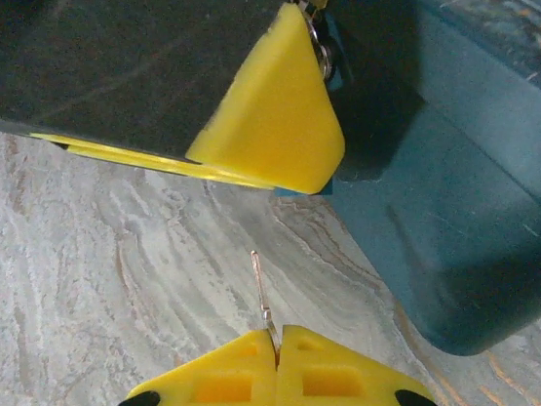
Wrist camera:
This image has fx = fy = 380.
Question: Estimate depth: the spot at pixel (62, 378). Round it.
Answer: Approx. 17 cm

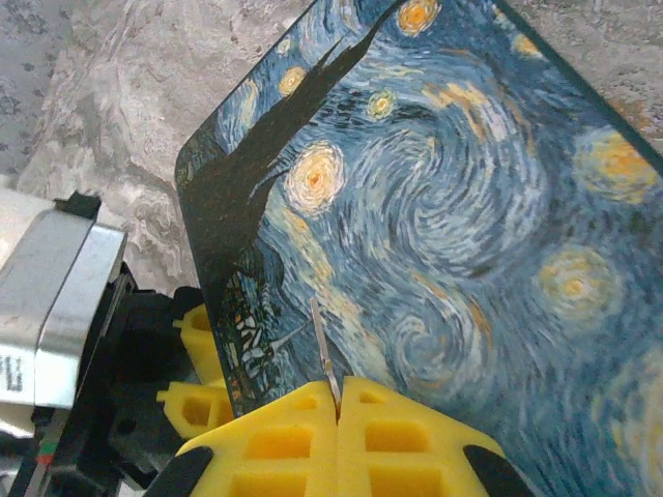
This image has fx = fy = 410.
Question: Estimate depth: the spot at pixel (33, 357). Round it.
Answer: Approx. 10 cm

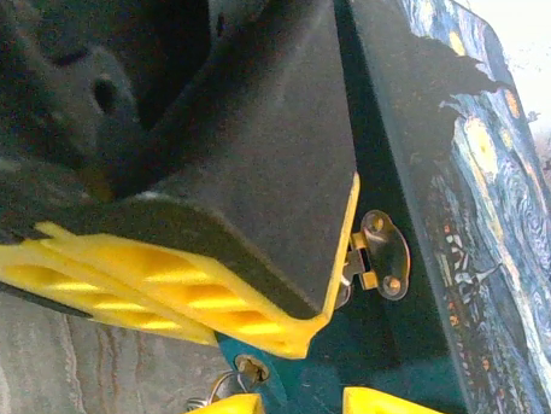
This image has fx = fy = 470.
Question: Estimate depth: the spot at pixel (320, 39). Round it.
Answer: Approx. 8 cm

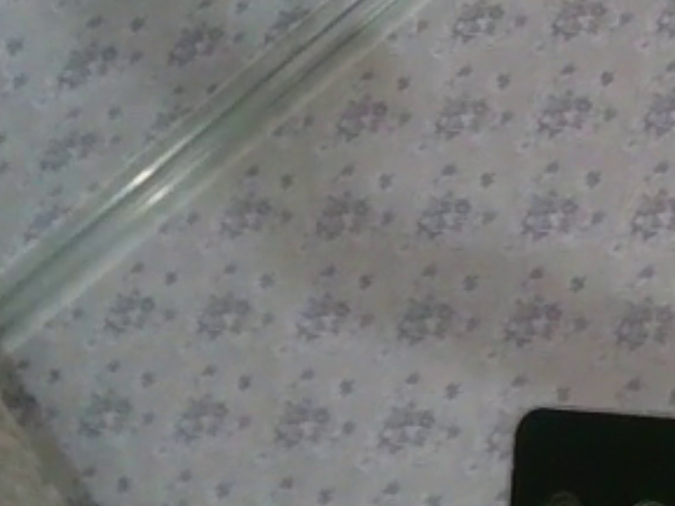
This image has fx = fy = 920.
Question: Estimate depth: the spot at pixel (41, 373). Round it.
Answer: Approx. 85 cm

